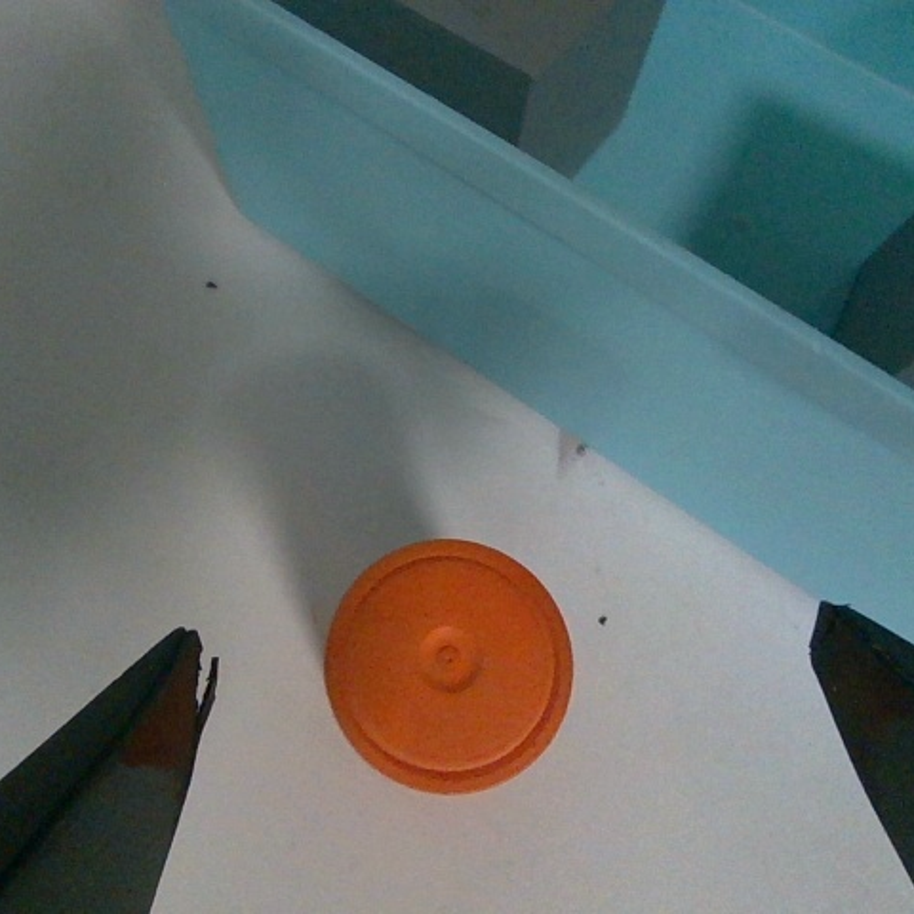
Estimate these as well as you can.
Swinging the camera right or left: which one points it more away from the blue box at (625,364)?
Left

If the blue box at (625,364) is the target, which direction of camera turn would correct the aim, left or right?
Right

